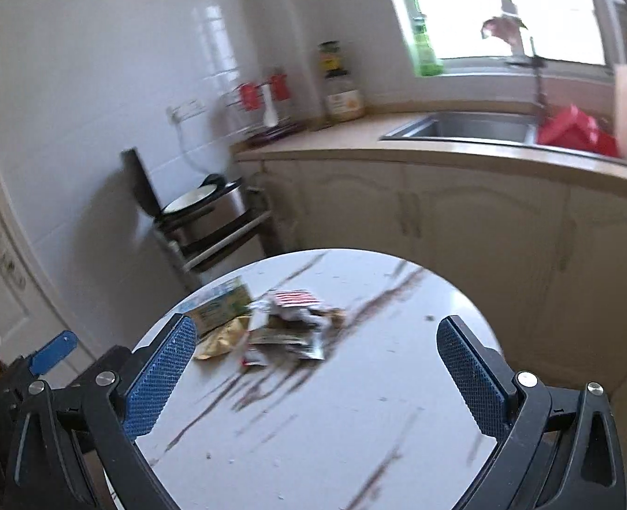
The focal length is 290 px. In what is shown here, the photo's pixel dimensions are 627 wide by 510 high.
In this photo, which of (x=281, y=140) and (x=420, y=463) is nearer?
(x=420, y=463)

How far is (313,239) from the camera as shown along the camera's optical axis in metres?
1.189

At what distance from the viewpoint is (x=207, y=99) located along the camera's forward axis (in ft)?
3.722

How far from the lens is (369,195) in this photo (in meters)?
0.852

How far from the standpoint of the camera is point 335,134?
3.454 feet

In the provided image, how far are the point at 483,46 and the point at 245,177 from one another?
1.271m

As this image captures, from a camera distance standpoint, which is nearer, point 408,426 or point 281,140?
point 408,426

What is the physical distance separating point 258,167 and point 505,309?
1093 mm

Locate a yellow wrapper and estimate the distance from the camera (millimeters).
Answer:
[220, 341], 382 millimeters

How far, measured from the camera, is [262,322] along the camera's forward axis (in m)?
0.434

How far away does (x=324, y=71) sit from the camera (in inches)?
47.43

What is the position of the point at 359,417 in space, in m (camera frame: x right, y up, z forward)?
(0.049, -0.177, 0.274)

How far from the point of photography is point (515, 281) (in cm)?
63.8

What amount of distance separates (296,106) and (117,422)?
1506mm

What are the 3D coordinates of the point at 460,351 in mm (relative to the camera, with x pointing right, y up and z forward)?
(52, -35, 88)

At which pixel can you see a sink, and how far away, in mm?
(457, 126), 973 mm

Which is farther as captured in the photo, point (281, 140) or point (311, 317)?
point (281, 140)

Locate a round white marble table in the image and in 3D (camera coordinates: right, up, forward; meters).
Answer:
(363, 424), at (0.052, -0.182, 0.265)

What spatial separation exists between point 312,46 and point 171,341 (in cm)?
149.6

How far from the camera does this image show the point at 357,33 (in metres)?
1.052
